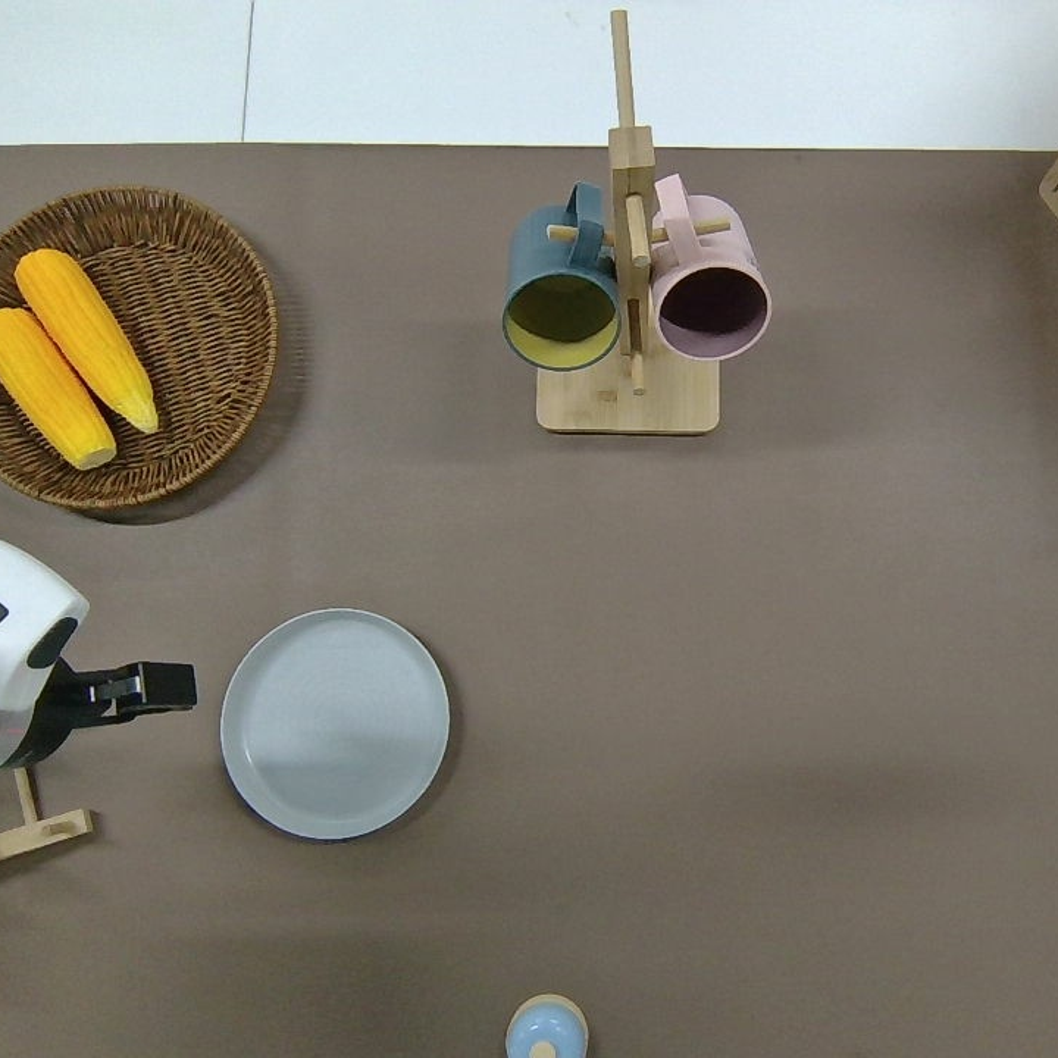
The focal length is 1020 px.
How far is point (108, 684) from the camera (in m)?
0.627
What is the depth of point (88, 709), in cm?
62.1
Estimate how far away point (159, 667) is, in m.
0.647
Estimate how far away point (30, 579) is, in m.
0.545
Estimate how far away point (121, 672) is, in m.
0.661
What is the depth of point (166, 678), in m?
0.651
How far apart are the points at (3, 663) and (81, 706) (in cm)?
9.2
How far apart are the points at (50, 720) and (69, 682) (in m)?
0.028
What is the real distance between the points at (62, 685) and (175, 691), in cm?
7.2
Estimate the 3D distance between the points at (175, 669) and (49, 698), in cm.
8.8
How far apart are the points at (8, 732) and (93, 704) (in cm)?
8.4
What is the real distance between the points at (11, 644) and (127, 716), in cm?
14.0
